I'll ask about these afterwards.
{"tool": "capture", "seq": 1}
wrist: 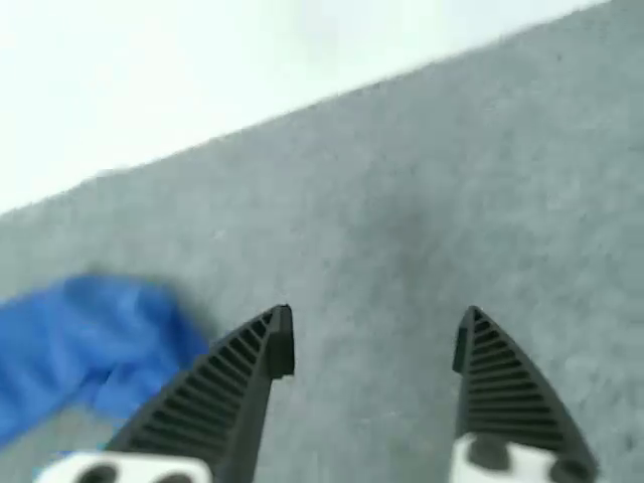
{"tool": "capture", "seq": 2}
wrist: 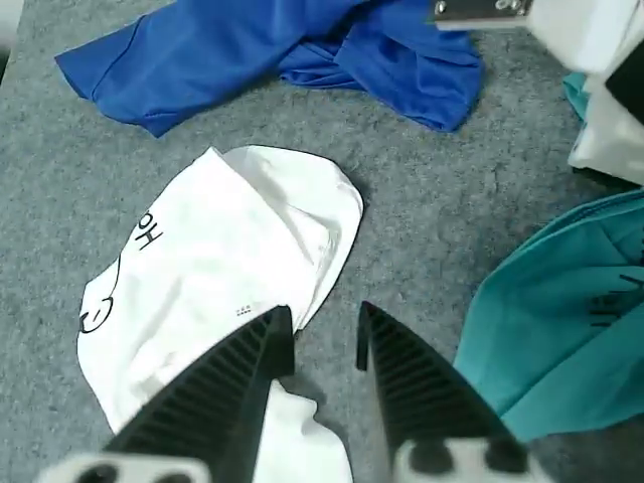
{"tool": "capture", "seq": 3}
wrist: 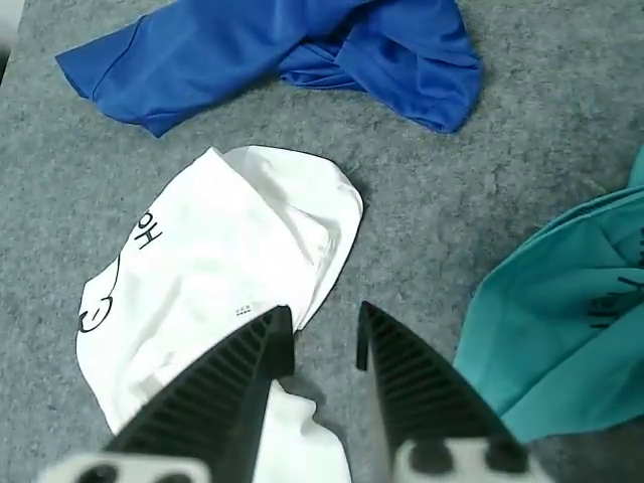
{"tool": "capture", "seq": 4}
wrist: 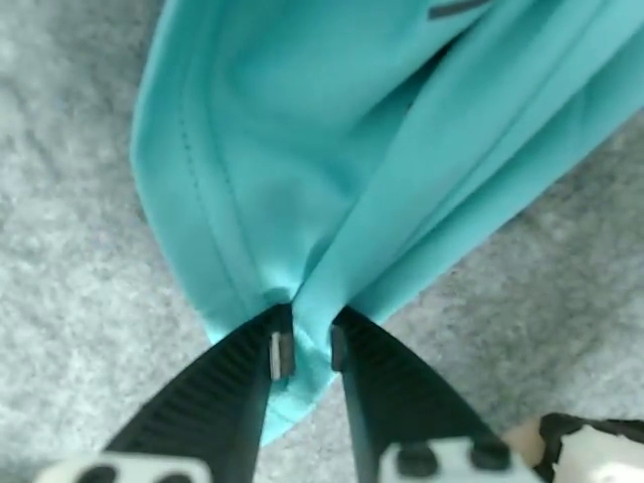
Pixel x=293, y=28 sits 3 in from the camera.
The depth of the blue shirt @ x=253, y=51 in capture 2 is 13 in.
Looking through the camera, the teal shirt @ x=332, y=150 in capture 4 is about 4 in away.
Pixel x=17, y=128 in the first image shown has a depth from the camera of 14 in.
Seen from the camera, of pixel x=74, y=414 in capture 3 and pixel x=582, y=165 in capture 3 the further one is pixel x=74, y=414 in capture 3.
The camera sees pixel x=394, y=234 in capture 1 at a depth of 14 in.
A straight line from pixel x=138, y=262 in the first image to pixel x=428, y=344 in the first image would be 9 in long.
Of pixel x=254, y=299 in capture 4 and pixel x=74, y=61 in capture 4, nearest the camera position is pixel x=74, y=61 in capture 4.
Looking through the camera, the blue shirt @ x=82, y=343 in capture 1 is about 12 in away.
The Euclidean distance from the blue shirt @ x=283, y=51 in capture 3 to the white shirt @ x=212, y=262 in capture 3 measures 6 in.
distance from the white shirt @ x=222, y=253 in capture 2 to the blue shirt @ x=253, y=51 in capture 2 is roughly 6 in
